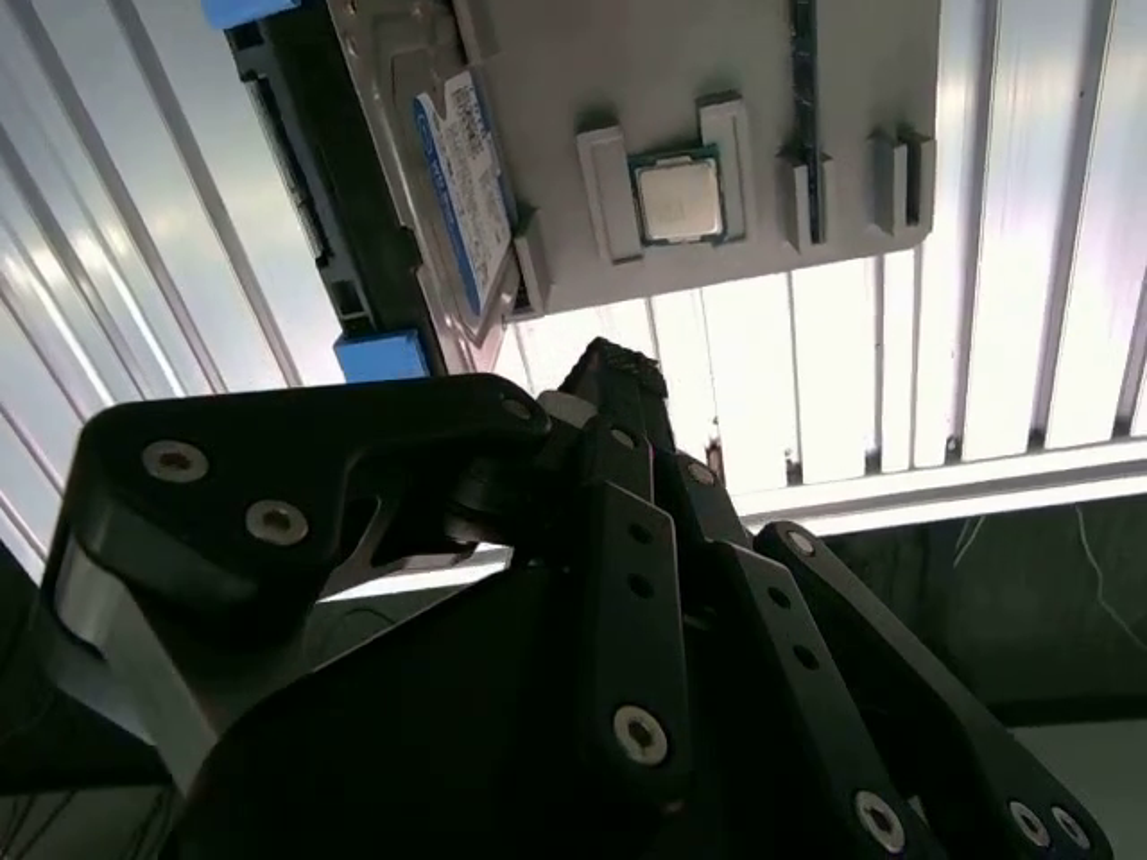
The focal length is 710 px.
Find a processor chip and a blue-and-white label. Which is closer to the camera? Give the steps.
Processor chip: at (678, 189), depth ≈ 28.1 cm
Blue-and-white label: at (459, 151), depth ≈ 21.1 cm
Comparison: 21.1 < 28.1
Closer to the camera: blue-and-white label
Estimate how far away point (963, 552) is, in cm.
134.3
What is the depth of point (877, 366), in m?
0.337
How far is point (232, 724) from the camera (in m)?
0.064
